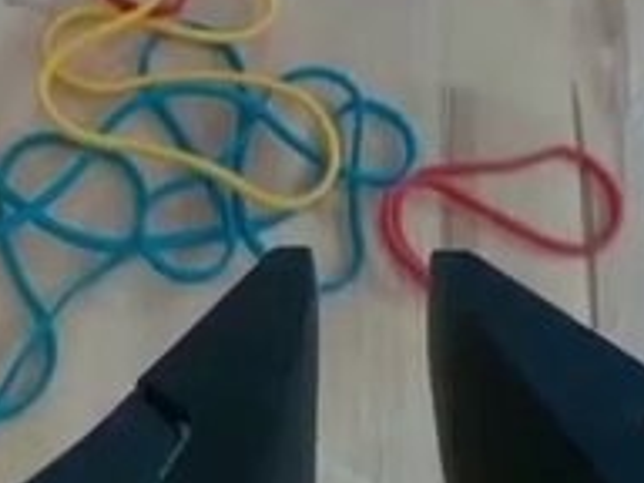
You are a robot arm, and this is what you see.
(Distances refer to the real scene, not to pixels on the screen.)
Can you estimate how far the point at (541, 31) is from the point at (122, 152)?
Looks like 0.141m.
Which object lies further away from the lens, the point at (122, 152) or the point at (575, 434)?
My answer is the point at (122, 152).
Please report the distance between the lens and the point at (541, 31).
0.330m, roughly.
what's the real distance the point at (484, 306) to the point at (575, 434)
Close to 0.022m.
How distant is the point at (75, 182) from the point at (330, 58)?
0.082m or so.
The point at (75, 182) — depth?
Roughly 0.250m.
